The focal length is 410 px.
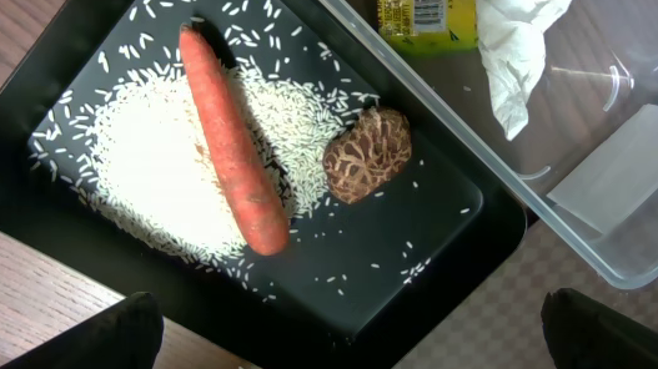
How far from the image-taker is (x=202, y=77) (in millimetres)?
211

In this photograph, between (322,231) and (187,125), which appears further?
(322,231)

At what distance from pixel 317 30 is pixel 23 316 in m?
0.26

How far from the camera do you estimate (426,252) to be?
29.7cm

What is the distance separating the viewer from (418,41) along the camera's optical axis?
22.0 cm

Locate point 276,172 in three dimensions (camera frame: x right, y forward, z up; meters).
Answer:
(-0.033, 0.257, 0.008)

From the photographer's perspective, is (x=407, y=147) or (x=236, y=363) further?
(x=236, y=363)

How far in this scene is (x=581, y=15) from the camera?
243mm

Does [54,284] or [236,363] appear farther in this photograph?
[236,363]

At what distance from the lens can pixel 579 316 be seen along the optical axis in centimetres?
8.0

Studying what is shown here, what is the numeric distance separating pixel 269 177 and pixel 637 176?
0.750ft

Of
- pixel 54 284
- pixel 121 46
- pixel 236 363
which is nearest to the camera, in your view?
pixel 121 46

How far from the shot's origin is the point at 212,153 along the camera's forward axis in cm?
22.7

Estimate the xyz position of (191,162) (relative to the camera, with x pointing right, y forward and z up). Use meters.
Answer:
(-0.082, 0.248, 0.013)

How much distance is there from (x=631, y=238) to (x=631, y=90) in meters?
0.12

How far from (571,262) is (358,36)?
274mm

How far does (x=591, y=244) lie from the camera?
0.22 m

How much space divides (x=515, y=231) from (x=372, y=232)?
0.09 metres

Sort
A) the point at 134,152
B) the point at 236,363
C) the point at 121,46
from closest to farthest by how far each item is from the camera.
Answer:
the point at 121,46 → the point at 134,152 → the point at 236,363

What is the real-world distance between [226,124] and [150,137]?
53 mm

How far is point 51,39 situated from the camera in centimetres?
18.2

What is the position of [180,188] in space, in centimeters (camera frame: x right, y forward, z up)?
(-9.0, 25.4, -0.2)

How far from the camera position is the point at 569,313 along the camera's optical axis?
0.08 metres
